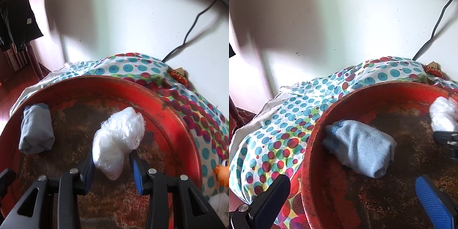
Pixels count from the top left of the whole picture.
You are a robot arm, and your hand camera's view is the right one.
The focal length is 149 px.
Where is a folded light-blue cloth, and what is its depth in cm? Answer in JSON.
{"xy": [361, 147], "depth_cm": 15.5}
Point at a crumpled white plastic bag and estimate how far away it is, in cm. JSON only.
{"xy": [444, 116], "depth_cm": 16.8}
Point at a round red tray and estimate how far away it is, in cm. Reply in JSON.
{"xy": [314, 143], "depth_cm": 16.0}
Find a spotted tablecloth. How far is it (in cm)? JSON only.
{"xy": [276, 138], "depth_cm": 34.0}
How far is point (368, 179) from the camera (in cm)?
17.1
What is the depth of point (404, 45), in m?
0.376
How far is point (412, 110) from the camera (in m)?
0.261
